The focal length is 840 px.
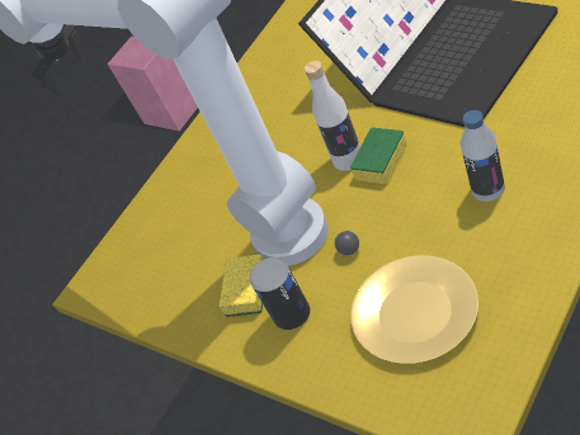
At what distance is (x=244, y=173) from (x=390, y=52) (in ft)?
1.71

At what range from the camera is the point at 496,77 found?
159.3cm

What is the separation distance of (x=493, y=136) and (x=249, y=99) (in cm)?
39.6

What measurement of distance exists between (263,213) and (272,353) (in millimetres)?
229

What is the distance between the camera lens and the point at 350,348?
1.32 metres

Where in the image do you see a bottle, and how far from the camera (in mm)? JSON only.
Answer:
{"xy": [331, 118], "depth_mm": 1483}

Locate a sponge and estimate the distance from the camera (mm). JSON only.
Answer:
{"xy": [378, 155], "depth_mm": 1527}

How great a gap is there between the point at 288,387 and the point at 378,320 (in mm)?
179

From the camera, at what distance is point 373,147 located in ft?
5.07

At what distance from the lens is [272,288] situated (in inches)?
51.08

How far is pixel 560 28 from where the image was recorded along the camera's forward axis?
164.2 centimetres

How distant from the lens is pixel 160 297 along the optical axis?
5.005 ft

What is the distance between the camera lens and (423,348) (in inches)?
50.05

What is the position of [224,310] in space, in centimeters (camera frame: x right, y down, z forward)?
(-11.3, 15.9, 142.9)

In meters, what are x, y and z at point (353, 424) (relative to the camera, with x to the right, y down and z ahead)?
(0.094, 0.308, 1.238)

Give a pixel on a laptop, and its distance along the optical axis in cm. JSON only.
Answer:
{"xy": [421, 34], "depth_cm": 174.0}

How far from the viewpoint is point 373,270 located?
140.9cm
